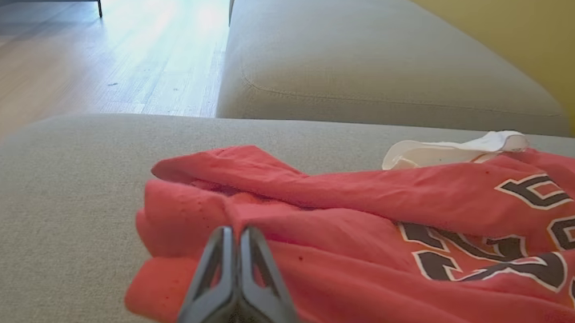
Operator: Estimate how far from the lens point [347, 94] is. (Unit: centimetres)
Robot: 63.8 centimetres
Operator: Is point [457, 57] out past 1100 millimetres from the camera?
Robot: no
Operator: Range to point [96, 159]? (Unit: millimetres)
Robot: 329 millimetres
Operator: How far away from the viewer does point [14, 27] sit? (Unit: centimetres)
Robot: 176.8 centimetres
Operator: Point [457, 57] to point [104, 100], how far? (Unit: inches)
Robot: 41.1 inches
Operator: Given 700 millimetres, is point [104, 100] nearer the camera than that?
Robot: no
